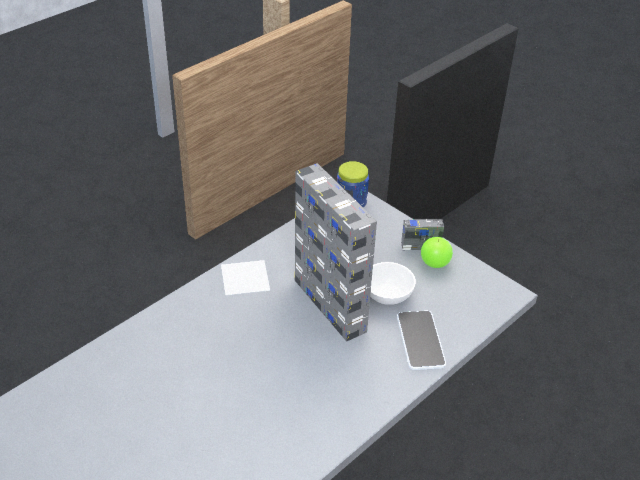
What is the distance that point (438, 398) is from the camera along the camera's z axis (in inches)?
110.35

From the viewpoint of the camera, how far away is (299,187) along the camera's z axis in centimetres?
175.5

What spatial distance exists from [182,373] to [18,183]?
2.15 metres

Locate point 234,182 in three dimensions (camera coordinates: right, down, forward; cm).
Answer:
(-33.0, -22.2, 335.3)

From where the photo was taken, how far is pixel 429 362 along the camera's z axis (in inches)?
69.45

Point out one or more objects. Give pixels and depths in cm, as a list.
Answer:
- jar [354, 180]: 207.3 cm
- phone [421, 340]: 180.9 cm

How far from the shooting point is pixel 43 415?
165.1cm

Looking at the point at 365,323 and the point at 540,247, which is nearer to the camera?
the point at 365,323

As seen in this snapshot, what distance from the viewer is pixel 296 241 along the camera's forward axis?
1.86m

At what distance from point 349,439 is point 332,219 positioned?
41.7cm

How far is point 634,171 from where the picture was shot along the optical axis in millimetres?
3766

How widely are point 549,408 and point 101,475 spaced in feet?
5.48

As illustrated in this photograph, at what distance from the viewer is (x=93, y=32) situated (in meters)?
4.58

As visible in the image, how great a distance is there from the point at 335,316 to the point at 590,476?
48.33 inches

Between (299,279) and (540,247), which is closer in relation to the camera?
(299,279)

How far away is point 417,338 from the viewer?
5.947ft

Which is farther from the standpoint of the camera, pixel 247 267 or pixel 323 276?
pixel 247 267

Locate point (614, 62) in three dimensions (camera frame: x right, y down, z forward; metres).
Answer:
(1.518, -0.915, 4.480)
